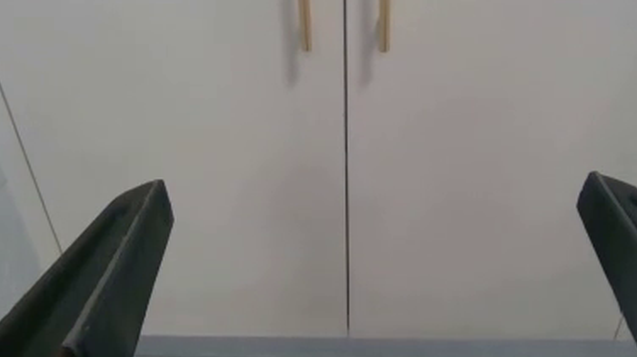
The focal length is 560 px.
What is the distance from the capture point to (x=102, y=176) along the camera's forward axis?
2.410 feet

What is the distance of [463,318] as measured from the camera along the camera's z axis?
0.84 m

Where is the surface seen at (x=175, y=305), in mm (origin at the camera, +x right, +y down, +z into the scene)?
(-222, 199, 856)

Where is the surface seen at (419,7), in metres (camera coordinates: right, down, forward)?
(0.107, -0.179, 0.591)

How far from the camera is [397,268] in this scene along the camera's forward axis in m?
0.79

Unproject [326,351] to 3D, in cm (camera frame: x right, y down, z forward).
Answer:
(1.5, 30.6, 95.7)

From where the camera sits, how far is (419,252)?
2.526 feet

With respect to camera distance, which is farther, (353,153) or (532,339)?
(532,339)

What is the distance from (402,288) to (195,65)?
1.401 feet

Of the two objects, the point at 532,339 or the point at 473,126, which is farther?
the point at 532,339

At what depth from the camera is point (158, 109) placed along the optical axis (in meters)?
0.68

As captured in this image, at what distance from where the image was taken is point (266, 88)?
65.2cm

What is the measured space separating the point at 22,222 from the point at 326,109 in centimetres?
46.3

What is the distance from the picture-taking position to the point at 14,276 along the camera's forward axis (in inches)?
29.77

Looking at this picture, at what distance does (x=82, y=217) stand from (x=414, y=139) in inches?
18.37

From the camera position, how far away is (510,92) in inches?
24.98

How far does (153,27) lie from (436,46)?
0.31 meters

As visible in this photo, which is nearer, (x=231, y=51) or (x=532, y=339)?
(x=231, y=51)

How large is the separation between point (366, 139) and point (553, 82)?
0.22 m

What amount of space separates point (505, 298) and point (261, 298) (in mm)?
369

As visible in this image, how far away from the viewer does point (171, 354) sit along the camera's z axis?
3.268 feet
